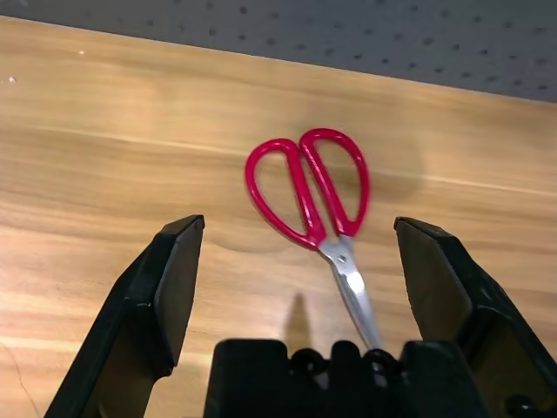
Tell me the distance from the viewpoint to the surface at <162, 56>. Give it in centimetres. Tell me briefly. I'd say 27.8 cm.
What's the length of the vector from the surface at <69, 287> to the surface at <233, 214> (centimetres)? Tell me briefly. Straight line: 10.7 cm.
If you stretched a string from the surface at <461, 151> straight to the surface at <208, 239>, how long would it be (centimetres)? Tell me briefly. Straight line: 21.0 cm.
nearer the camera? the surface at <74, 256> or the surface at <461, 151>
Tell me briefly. The surface at <74, 256> sits closer.
